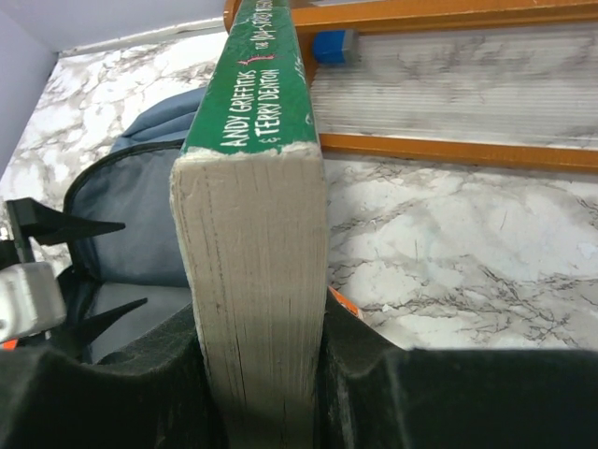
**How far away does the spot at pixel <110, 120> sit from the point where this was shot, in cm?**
66.7 centimetres

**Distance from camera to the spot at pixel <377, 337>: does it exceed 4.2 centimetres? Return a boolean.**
true

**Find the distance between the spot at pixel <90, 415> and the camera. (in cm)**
4.2 centimetres

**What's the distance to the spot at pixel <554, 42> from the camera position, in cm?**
43.0 centimetres

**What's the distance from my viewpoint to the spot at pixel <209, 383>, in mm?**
85 millimetres

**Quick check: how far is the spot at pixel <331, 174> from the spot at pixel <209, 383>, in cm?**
40.0 centimetres

